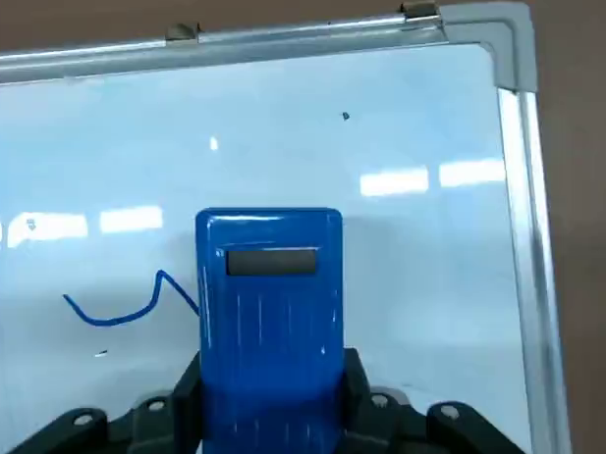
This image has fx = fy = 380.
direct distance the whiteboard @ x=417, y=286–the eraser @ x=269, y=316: 0.095m
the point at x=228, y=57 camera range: 0.197m
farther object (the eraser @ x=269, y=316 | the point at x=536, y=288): the point at x=536, y=288
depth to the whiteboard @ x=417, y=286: 0.190m
